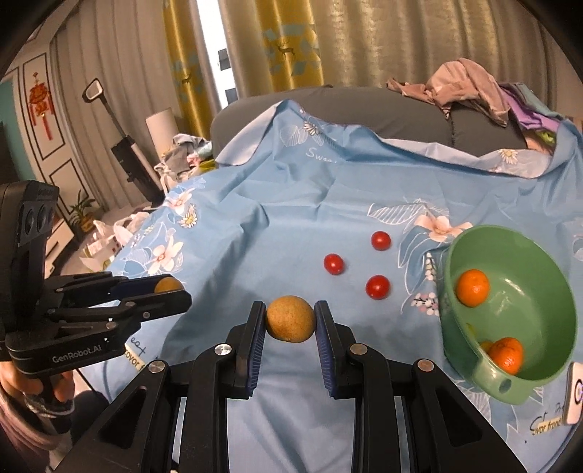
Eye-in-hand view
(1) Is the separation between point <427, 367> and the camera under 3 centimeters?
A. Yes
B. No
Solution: B
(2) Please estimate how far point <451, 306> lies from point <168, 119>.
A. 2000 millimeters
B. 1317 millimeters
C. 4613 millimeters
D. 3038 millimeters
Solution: B
